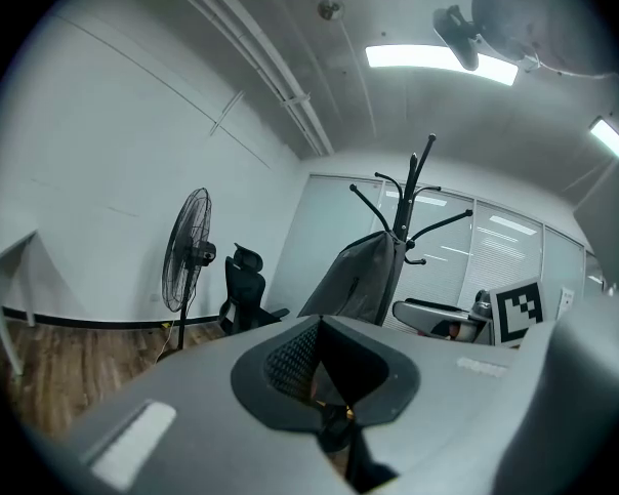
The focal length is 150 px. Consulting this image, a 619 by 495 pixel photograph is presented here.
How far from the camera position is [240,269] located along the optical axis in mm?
1148

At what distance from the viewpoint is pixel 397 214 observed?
0.453m

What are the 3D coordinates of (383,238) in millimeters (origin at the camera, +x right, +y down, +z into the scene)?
(167, -20, 324)

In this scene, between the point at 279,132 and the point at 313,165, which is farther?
the point at 313,165

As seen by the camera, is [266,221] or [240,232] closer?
[240,232]

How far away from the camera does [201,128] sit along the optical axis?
1.040 meters

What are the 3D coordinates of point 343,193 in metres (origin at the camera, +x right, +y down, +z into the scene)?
(0.437, -0.698, 1.884)

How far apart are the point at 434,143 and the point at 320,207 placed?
1787 mm

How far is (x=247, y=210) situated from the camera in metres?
1.734

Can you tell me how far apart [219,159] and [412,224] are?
6.929 ft

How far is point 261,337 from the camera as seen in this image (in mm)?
78

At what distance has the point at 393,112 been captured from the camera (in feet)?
5.055

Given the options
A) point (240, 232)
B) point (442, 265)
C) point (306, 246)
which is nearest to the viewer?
point (442, 265)

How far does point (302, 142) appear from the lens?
2.243m

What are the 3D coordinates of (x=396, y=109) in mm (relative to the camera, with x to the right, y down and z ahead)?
(1145, -1867, 1467)

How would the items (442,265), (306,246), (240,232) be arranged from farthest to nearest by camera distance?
1. (306,246)
2. (240,232)
3. (442,265)

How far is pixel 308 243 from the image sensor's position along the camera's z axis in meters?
1.976

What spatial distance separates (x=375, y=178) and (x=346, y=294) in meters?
1.816

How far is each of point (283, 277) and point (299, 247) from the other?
18.19 inches

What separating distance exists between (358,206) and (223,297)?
6.615ft

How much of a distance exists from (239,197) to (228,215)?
0.801 ft

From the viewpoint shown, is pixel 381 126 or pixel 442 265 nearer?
pixel 442 265

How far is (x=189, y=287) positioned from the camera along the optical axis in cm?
87.4
